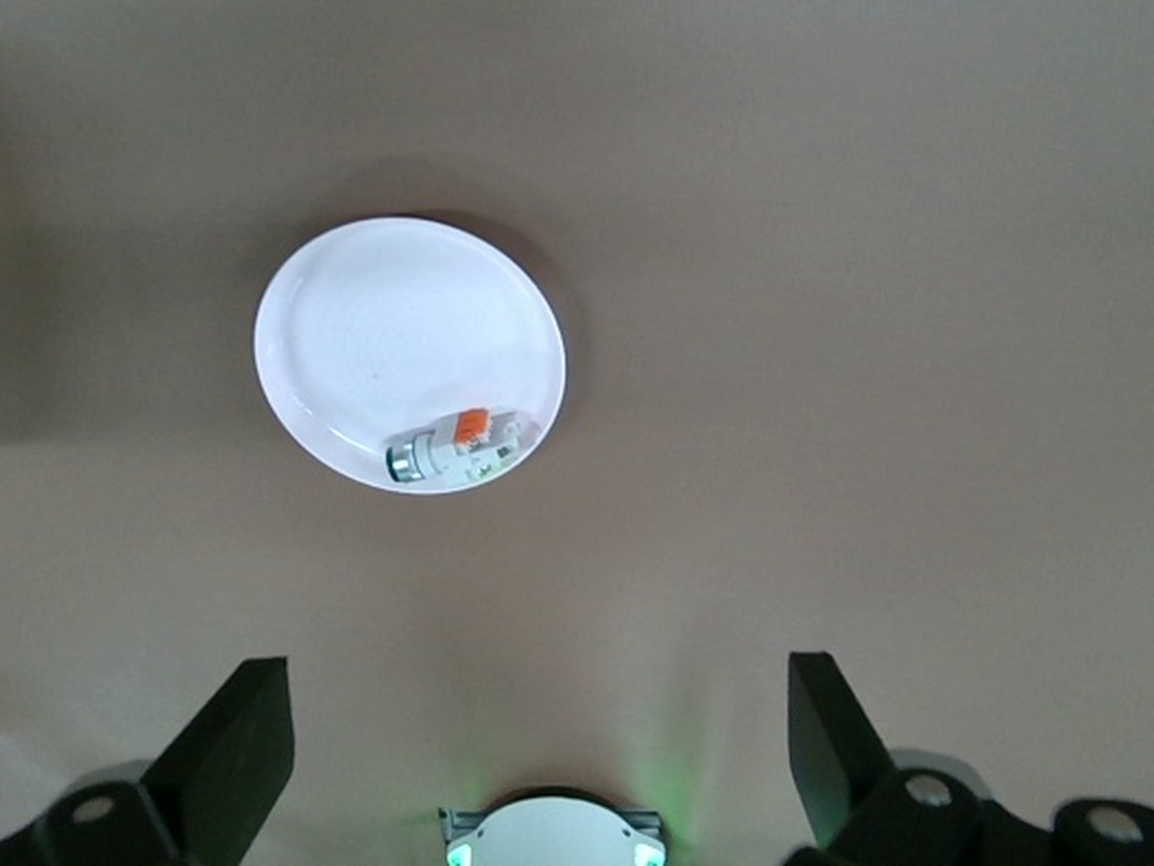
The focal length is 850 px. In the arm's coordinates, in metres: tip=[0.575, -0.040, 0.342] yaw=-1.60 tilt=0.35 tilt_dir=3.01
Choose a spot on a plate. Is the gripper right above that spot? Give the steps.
Plate: pixel (400, 326)
Spot straight below the gripper: (592, 196)
Error right in the picture ≈ -0.116 m
Error up in the picture ≈ -0.077 m
Picture right, in the arm's axes = (cos(yaw), sin(yaw)) = (cos(-1.60), sin(-1.60)) = (-0.029, -1.000)
Picture up, in the arm's axes = (-sin(yaw), cos(yaw)) = (1.000, -0.029)
Move = error right × picture right + error up × picture up = -0.116 × (-0.029, -1.000) + (-0.077) × (1.000, -0.029) = (-0.074, 0.118) m
New position = tip + move = (0.575, -0.040) + (-0.074, 0.118) = (0.501, 0.078) m
Distance to move = √((-0.074)² + 0.118²) = 0.139 m
Lined up (within 0.02 m)? 0.139 ≥ 0.02, so no
